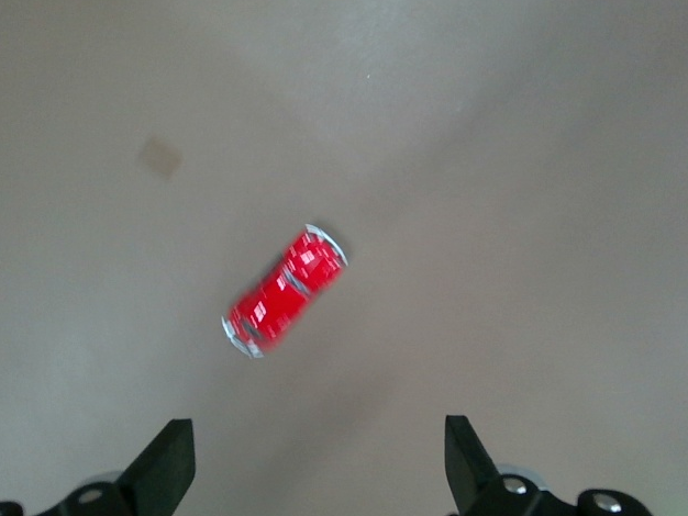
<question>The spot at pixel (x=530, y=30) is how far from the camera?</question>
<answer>~35 cm</answer>
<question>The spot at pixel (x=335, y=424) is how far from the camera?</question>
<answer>~38 cm</answer>
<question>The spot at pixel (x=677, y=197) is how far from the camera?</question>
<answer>~38 cm</answer>
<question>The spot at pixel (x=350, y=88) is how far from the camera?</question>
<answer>~34 cm</answer>
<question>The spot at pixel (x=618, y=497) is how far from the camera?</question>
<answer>~9 cm</answer>
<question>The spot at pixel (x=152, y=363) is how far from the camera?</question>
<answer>~36 cm</answer>
